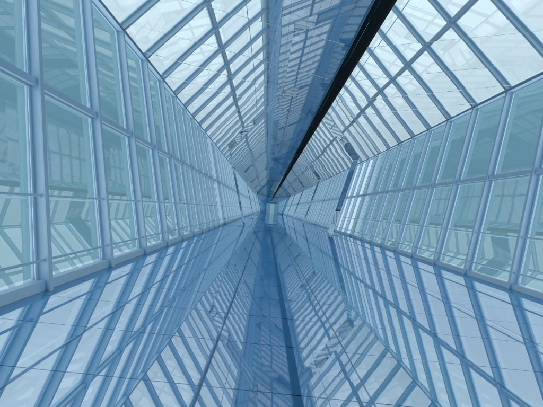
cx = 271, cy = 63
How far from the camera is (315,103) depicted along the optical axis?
36.4ft

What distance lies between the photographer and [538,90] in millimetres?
38384

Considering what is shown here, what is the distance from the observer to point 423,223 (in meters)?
14.4

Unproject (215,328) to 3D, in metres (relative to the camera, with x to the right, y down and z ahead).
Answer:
(-0.48, 2.28, 3.85)

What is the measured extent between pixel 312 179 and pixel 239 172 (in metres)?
7.09

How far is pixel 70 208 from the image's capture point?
26.9 m

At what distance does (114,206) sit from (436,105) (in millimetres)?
17922

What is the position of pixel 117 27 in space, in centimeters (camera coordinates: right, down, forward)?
(-331, -77, 969)

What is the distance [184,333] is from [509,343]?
3095 millimetres

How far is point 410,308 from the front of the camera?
5601 mm

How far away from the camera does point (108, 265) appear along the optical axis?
21.6 feet

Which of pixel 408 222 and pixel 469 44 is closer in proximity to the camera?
pixel 469 44

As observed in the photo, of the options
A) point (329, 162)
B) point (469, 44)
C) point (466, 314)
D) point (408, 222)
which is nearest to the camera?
point (466, 314)

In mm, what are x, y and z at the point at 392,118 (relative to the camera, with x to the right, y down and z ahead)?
(3729, 1694, 13877)

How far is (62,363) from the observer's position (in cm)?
276

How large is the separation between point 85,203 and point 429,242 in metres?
20.8

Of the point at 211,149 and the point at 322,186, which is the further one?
the point at 322,186

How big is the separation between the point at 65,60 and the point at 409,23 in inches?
1383

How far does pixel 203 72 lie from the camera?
1138cm

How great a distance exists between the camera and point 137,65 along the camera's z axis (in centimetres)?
3197

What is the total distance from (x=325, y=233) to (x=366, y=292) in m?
19.7

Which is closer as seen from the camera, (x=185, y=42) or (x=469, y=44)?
(x=469, y=44)

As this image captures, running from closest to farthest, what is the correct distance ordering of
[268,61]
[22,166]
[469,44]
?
[469,44] < [268,61] < [22,166]
